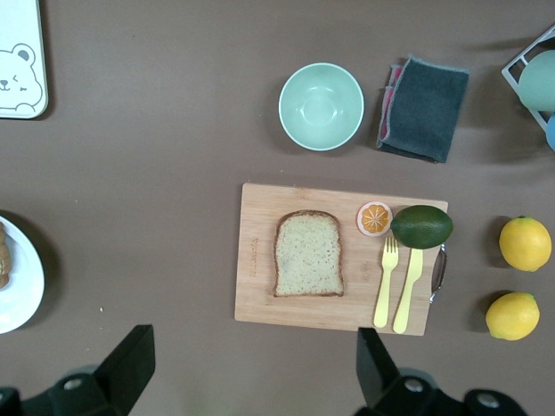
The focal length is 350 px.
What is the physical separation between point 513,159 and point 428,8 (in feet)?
0.883

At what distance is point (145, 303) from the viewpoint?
60.9cm

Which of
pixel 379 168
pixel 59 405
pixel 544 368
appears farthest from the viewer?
pixel 544 368

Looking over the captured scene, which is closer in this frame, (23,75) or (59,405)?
(59,405)

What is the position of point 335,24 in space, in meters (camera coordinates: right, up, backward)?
(0.087, 0.276, -0.516)

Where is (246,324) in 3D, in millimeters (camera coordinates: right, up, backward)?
(-55, -207, -610)

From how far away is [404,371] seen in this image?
606 mm

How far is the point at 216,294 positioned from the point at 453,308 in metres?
0.415

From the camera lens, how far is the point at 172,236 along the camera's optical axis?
58.5 cm

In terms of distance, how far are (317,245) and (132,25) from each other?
44.7 centimetres

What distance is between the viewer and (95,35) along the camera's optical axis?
53.0cm

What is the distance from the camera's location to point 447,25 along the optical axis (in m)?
0.511

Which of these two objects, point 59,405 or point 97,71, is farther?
point 97,71

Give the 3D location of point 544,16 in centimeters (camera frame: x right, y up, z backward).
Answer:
(39.6, 28.4, -50.4)

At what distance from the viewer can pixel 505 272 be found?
1.894ft

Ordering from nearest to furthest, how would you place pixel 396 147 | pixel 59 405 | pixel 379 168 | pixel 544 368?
pixel 59 405 → pixel 396 147 → pixel 379 168 → pixel 544 368

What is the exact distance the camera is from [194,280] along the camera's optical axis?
0.597 metres

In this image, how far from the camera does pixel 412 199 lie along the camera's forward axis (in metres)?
0.549

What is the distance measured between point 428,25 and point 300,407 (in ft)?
2.244

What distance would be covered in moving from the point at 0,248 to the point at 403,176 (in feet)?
2.176

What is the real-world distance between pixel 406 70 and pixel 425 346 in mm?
469

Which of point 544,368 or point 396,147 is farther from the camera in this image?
point 544,368

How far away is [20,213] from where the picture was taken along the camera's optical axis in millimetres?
587
